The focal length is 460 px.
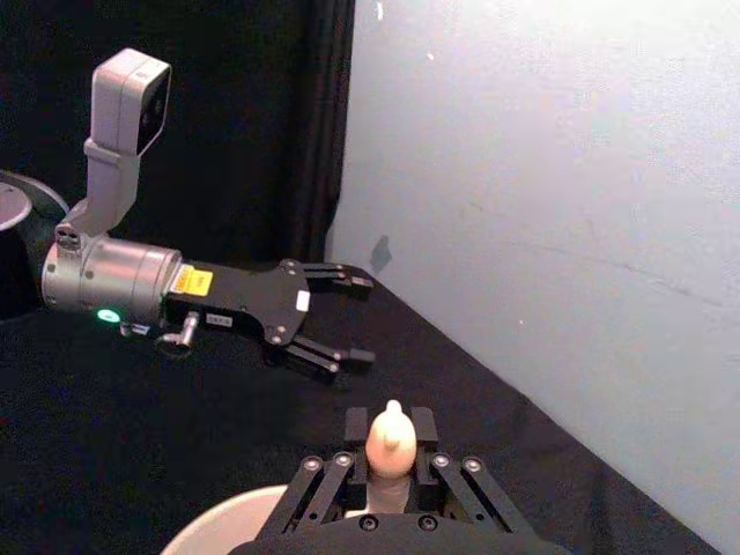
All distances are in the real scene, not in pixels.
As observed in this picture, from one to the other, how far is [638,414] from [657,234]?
0.162 metres

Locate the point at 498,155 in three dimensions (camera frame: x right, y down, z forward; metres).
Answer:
(0.160, -0.149, 0.552)

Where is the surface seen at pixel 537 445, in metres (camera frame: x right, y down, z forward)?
(0.161, 0.159, 0.428)

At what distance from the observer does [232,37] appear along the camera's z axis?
816 millimetres

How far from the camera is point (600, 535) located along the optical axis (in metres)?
0.339

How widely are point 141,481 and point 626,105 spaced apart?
513 millimetres

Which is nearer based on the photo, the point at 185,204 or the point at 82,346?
the point at 82,346

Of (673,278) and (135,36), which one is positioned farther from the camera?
(135,36)

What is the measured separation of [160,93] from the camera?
238 mm

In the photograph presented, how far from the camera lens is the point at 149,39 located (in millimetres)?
761

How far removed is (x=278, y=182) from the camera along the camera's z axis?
94.8 centimetres

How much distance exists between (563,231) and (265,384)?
1.144 ft

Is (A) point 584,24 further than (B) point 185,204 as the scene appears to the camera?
No

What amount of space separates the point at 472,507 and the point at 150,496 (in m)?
0.296

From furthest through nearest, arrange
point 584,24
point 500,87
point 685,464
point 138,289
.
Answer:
point 500,87, point 584,24, point 685,464, point 138,289

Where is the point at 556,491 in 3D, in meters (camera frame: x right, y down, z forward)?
(0.157, 0.178, 0.375)

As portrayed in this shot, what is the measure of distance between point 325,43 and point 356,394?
68.9 centimetres

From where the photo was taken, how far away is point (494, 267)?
0.565m

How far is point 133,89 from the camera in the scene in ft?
0.703

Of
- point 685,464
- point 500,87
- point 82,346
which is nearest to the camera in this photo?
point 685,464

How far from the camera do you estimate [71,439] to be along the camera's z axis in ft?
1.185

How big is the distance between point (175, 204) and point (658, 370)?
817 millimetres

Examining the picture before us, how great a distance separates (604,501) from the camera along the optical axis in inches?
14.58
